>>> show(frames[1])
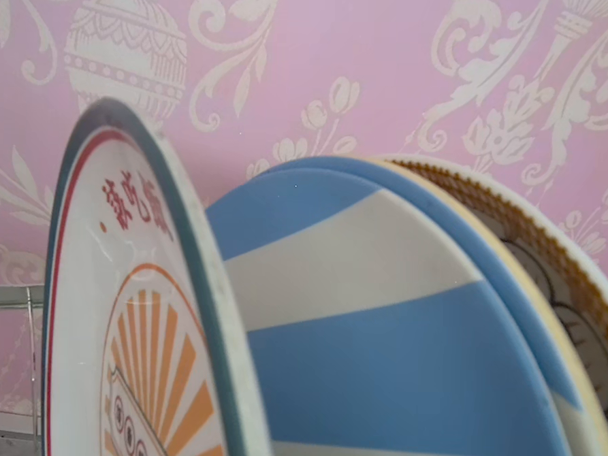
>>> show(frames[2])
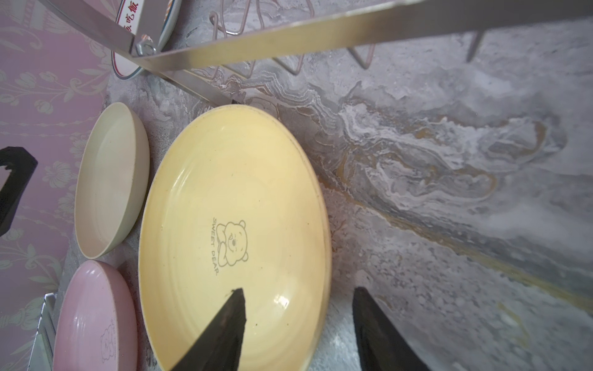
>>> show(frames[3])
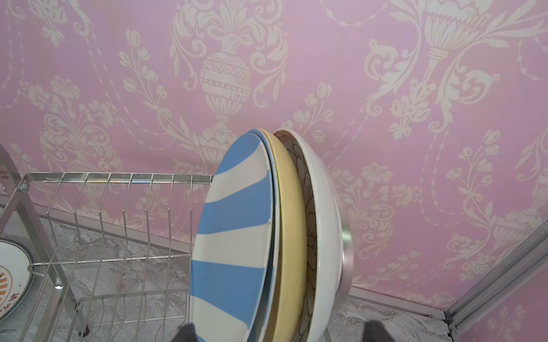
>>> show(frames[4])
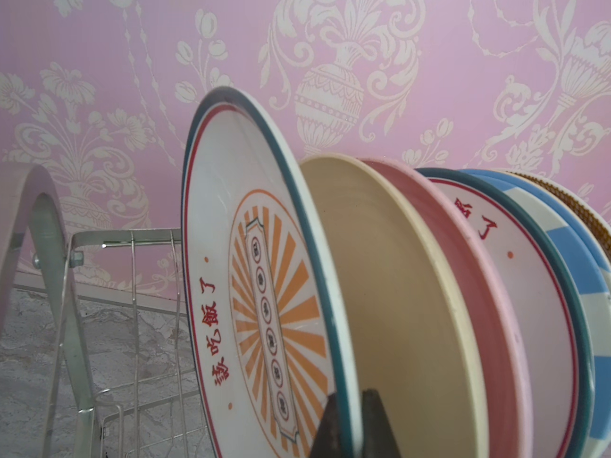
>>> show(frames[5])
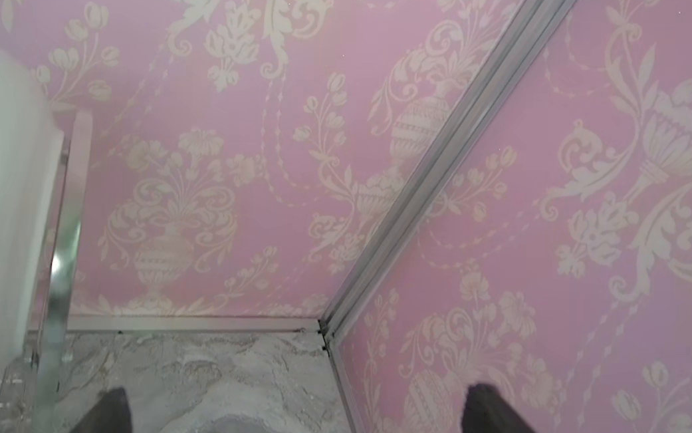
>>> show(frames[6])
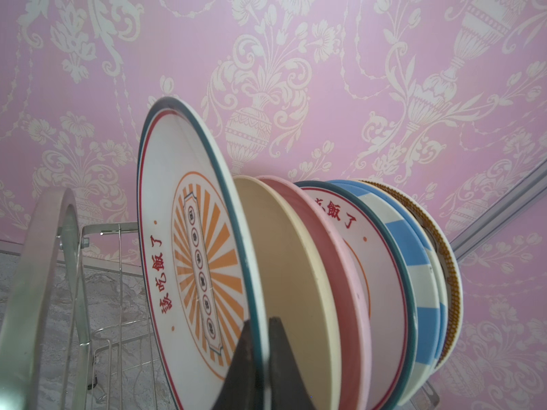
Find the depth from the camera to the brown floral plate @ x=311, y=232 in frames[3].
21 cm
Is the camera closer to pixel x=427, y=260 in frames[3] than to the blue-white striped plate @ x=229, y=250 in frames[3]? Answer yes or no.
No
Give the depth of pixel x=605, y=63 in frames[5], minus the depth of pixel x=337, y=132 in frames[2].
34 cm
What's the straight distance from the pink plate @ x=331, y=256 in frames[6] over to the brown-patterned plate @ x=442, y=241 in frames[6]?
13 cm
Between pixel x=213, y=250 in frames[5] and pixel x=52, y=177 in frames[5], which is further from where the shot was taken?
Pixel x=213, y=250 in frames[5]
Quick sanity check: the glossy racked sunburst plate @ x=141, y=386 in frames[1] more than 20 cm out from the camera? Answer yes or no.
No
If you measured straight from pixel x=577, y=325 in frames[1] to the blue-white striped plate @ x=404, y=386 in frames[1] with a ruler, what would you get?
4 cm
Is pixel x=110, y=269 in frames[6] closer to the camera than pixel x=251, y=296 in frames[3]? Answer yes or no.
No
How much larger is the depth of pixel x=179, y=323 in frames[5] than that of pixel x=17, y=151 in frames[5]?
50 cm
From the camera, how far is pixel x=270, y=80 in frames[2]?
18 cm
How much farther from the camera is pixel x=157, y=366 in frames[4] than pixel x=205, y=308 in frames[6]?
33 cm
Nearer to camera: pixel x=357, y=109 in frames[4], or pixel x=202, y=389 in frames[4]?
Pixel x=202, y=389 in frames[4]
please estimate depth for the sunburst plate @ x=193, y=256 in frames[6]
17 cm
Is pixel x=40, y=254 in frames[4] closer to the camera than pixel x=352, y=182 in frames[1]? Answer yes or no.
No
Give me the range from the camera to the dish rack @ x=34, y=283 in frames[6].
10 cm
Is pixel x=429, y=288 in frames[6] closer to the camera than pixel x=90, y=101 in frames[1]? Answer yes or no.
Yes
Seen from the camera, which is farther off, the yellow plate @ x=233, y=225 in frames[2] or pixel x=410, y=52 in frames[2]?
The yellow plate @ x=233, y=225 in frames[2]
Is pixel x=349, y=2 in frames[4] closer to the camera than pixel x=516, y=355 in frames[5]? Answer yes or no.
Yes
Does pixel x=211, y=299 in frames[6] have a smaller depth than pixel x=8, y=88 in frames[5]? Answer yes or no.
Yes
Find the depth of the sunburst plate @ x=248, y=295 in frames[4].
19 cm
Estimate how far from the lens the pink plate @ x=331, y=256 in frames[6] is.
13 cm
